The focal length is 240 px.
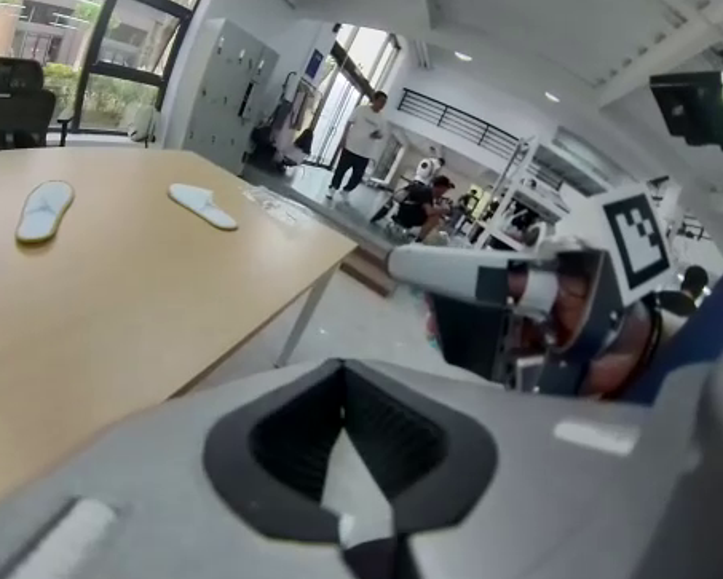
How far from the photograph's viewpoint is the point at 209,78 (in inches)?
56.49

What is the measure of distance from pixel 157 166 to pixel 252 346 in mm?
926

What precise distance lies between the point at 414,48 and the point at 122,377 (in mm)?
8626

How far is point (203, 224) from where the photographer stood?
49.6 cm

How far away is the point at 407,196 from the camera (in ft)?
9.393

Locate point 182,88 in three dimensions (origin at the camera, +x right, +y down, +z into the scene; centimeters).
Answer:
(-175.2, -193.9, 145.3)

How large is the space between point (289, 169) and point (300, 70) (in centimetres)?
172.0

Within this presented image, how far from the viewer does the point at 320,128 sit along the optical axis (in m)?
4.587

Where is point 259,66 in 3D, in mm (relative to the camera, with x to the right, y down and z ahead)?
(-1070, -2408, 1764)

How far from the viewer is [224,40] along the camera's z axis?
1.253 meters

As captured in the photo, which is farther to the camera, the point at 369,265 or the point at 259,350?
the point at 369,265

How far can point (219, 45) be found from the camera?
1253mm

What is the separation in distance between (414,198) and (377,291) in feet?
4.585

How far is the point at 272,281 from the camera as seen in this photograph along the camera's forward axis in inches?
18.35

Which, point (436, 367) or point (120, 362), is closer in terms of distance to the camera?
point (120, 362)

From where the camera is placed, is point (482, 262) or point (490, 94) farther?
point (490, 94)

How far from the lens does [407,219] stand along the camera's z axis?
9.866 feet
